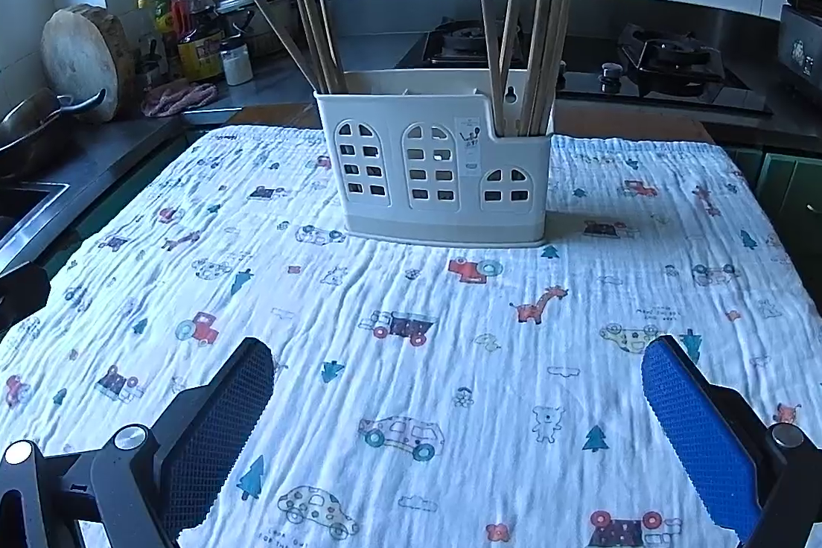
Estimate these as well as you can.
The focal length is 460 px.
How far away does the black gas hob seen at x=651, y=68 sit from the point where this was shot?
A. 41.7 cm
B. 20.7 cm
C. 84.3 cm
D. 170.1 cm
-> C
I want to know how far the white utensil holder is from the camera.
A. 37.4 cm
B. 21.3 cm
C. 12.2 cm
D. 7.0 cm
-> A
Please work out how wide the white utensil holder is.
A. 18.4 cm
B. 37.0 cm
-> A
